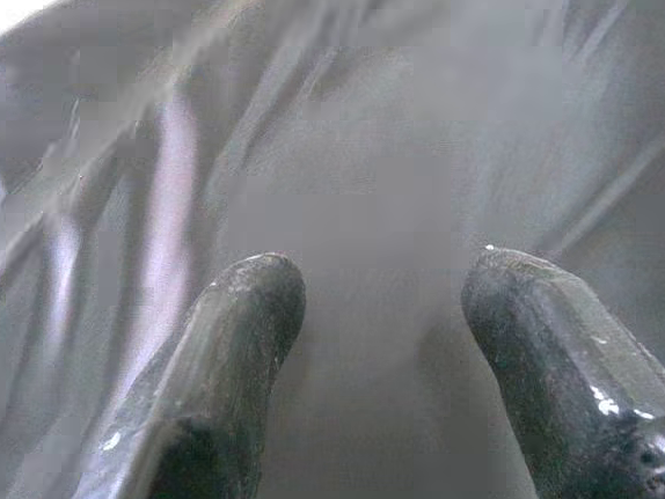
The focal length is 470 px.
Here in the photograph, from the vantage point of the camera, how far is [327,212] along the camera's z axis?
0.456ft

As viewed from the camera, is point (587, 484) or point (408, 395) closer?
point (587, 484)

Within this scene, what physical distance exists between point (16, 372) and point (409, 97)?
0.14 m

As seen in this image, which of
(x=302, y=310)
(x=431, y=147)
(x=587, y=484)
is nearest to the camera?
(x=587, y=484)

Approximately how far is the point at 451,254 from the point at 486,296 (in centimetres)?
4.3

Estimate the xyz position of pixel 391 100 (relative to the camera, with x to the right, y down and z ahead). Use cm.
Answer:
(2.0, -5.0, 15.8)

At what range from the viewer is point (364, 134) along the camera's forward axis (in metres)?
0.15

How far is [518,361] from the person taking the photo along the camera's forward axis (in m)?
0.07

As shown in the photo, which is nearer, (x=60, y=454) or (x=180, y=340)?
(x=180, y=340)

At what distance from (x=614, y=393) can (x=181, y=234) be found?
111 millimetres

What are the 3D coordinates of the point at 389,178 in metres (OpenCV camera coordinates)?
(0.018, -0.021, 0.143)

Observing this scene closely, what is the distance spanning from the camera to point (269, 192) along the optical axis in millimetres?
144

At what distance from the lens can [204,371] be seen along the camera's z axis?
6.3 centimetres

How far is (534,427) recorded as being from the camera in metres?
0.07

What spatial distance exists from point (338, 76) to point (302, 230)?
6.4 centimetres

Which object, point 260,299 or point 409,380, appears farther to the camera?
point 409,380

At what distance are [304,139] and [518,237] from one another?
7.3 centimetres

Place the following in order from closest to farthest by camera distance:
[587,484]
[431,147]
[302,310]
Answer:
[587,484] → [302,310] → [431,147]

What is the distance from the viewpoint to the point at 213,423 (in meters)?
0.06

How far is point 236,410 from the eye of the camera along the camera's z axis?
6.4cm

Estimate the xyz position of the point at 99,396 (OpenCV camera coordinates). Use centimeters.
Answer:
(-5.5, 3.5, 11.3)

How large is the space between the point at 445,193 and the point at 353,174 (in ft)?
0.10

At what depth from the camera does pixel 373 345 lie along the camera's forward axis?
113mm
